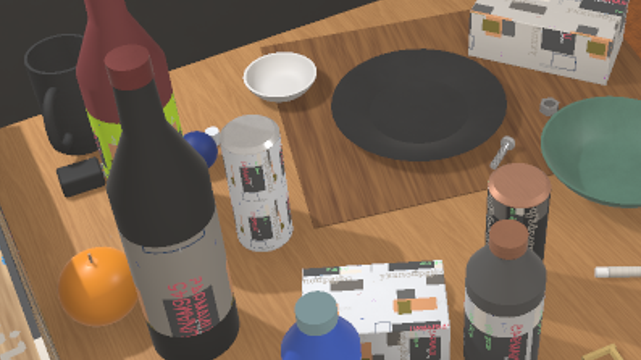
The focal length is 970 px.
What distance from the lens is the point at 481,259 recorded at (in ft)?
2.48

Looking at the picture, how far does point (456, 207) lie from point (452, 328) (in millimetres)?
148

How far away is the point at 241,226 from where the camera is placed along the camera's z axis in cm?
93.0

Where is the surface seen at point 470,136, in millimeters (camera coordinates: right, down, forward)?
(159, -46, 1023)

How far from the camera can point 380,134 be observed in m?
1.04

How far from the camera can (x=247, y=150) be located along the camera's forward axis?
33.70 inches

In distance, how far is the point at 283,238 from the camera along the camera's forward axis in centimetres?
94.2

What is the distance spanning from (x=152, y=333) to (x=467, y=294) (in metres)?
0.27

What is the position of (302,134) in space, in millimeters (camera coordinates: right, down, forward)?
(-19, -49, 1064)

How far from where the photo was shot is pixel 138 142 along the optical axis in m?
0.71

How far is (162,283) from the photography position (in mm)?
788

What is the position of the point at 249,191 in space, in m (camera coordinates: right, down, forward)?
(-0.063, 0.010, 0.887)

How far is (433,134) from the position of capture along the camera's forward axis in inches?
40.98

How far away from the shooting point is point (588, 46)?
3.469 feet
